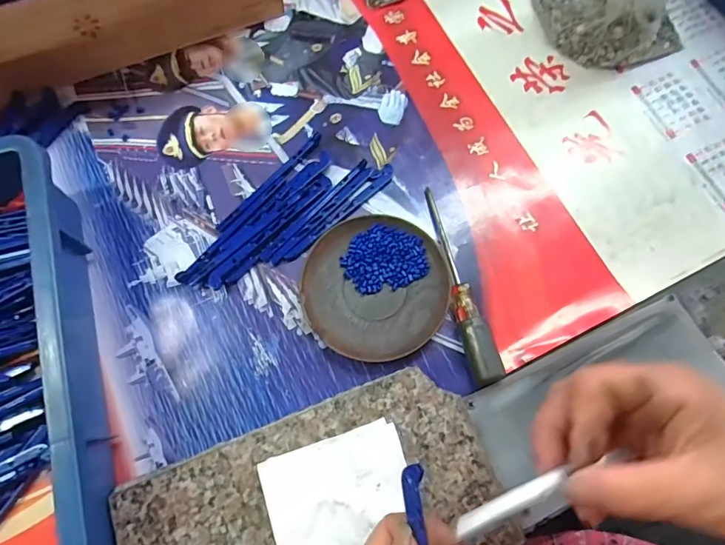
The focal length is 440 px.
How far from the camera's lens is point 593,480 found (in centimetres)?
19.3

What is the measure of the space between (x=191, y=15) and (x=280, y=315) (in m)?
0.292

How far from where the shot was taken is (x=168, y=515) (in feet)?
0.940

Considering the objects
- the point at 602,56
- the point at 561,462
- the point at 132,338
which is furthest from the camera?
the point at 602,56

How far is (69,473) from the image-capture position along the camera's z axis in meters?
0.246

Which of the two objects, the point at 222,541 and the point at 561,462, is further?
the point at 222,541

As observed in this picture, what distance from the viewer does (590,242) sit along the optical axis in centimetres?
37.2

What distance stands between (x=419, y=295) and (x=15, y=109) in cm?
39.7

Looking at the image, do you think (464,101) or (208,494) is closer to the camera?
(208,494)

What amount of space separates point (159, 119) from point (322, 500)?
35.0 centimetres

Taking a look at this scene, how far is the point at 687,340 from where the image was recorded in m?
0.338

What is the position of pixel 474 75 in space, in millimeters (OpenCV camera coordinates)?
(108, -190, 420)

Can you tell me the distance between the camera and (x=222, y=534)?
0.932 ft

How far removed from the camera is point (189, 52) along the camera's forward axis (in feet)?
1.383

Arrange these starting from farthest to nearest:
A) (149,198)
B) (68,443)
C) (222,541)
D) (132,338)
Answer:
1. (149,198)
2. (132,338)
3. (222,541)
4. (68,443)

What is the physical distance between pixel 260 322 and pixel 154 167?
17.2 centimetres

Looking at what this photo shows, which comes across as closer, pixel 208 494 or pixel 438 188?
pixel 208 494

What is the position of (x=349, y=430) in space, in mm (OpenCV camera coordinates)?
(-9, 109, 302)

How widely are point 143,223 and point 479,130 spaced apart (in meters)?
0.311

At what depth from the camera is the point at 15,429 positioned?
307 mm

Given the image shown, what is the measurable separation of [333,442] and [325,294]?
4.35 inches

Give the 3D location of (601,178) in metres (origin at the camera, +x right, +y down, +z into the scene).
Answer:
(0.214, -0.084, 0.390)

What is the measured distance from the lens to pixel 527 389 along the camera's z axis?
326 millimetres
